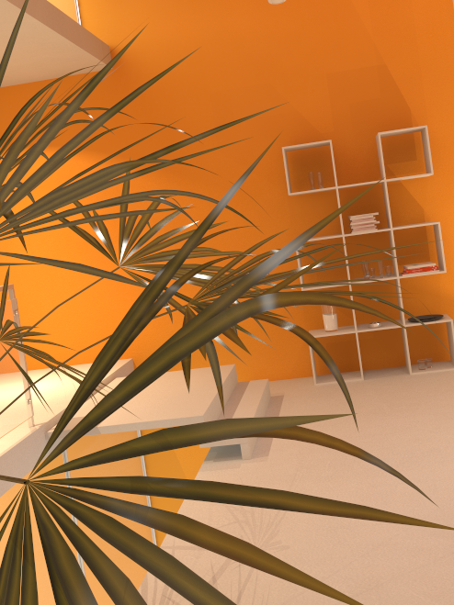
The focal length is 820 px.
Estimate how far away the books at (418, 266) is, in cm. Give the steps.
Endpoints: (403, 267), (437, 265)
Real span ≈ 28.4 cm
Apparent span = √((437 − 403)² + (267 − 265)²) = 34 px
Depth = focal length × real span ÷ apparent span = 820 × 28.4 ÷ 34 = 684.9 cm
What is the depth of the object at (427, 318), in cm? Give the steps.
Endpoints: (407, 322), (443, 316)
Real span ≈ 30.4 cm
Apparent span = √((443 − 407)² + (322 − 316)²) = 36 px
Depth = focal length × real span ÷ apparent span = 820 × 30.4 ÷ 36 = 692.4 cm
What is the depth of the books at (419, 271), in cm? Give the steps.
Endpoints: (401, 272), (438, 268)
Real span ≈ 30.4 cm
Apparent span = √((438 − 401)² + (272 − 268)²) = 37 px
Depth = focal length × real span ÷ apparent span = 820 × 30.4 ÷ 37 = 673.7 cm
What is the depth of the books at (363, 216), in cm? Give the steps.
Endpoints: (349, 218), (378, 214)
Real span ≈ 24.7 cm
Apparent span = √((378 − 349)² + (218 − 214)²) = 29 px
Depth = focal length × real span ÷ apparent span = 820 × 24.7 ÷ 29 = 698.4 cm
